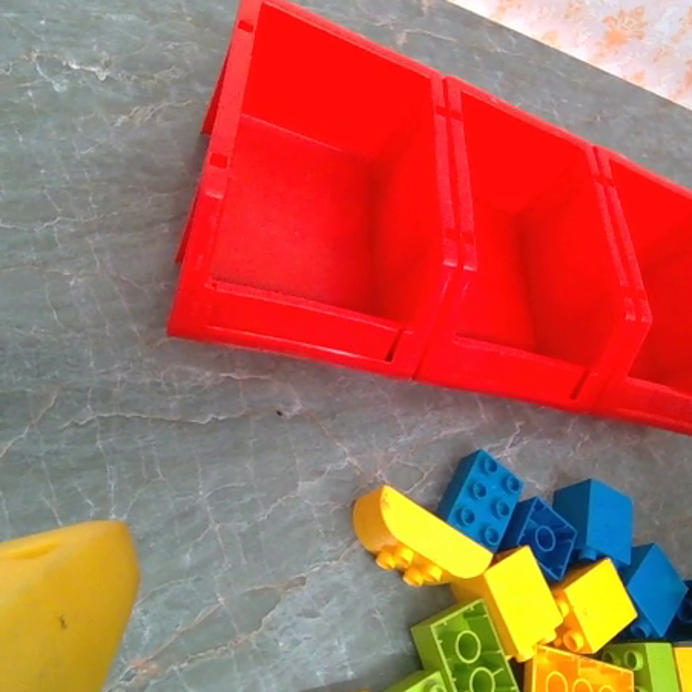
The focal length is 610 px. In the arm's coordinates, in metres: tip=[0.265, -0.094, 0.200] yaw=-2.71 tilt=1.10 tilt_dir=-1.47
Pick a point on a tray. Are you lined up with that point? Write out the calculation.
Tray: pixel (444, 362)
Where the gripper would land if it went straight down: (172, 638)
Gap right in the image ≈ 0.100 m
Gap up in the image ≈ 0.128 m
Image right, in the arm's axes = (cos(yaw), sin(yaw)) = (cos(-2.71), sin(-2.71)) = (-0.908, -0.418)
Image up, in the arm's axes = (-sin(yaw), cos(yaw)) = (0.418, -0.908)
Move = gap right * image right + gap up * image up = 0.100 * (-0.908, -0.418) + 0.128 * (0.418, -0.908) = (-0.037, -0.158) m
Target = tip + move = (0.265, -0.094) + (-0.037, -0.158) = (0.228, -0.252) m
Length of the move = sqrt((-0.037)^2 + (-0.158)^2) = 0.162 m
Lined up (within 0.02 m)? 0.162 >= 0.02, so no
